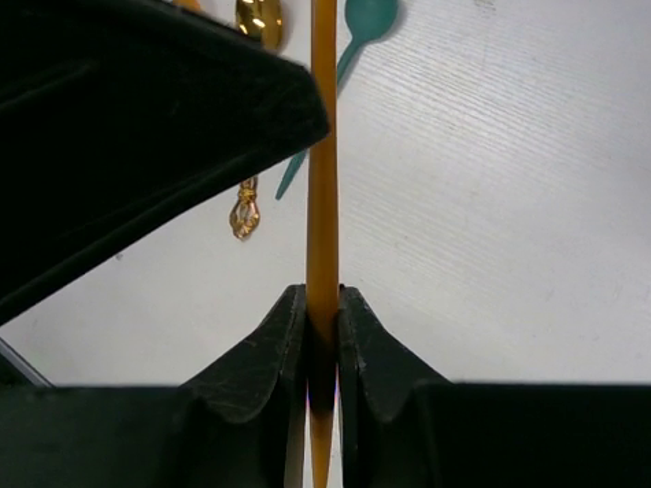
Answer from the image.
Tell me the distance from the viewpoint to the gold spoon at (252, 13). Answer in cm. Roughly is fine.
40 cm
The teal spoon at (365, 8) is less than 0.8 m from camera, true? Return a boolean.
true
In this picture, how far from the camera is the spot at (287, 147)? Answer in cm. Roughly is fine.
9 cm
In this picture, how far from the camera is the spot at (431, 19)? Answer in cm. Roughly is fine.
37 cm
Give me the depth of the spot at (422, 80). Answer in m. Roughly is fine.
0.37 m
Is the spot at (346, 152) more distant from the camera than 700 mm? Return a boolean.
false
